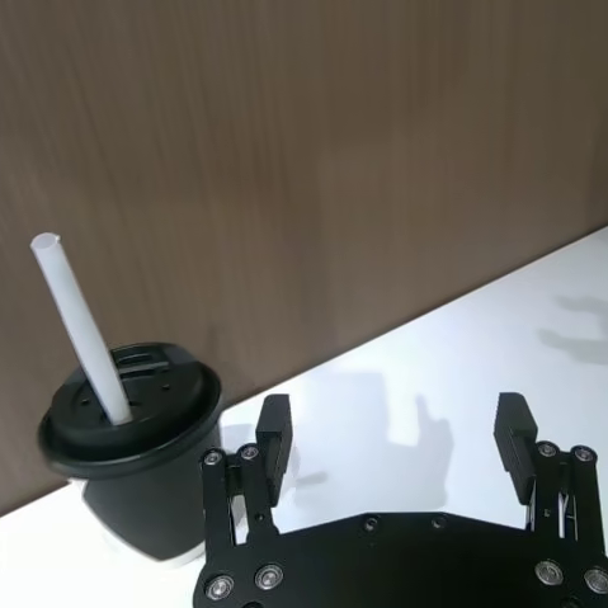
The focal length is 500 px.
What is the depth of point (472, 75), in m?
0.477
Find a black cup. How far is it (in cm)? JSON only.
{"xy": [138, 466], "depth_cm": 22.6}
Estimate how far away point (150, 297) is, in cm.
33.7
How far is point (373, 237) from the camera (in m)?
0.459
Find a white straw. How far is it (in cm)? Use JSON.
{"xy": [88, 342], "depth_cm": 20.9}
